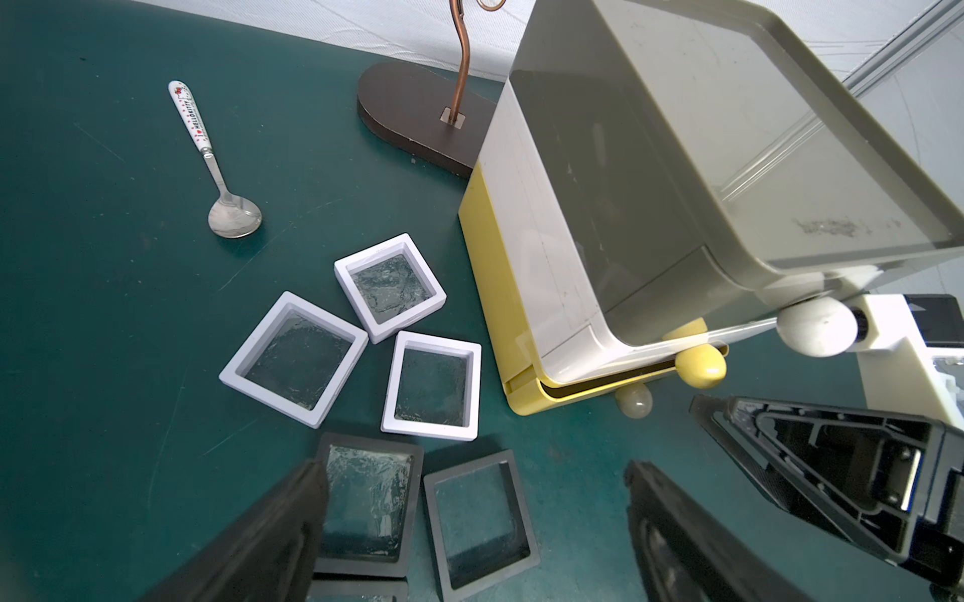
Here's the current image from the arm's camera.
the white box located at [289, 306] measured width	7 cm
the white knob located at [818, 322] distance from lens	16 cm
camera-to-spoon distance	27 cm
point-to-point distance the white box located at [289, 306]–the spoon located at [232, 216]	9 cm
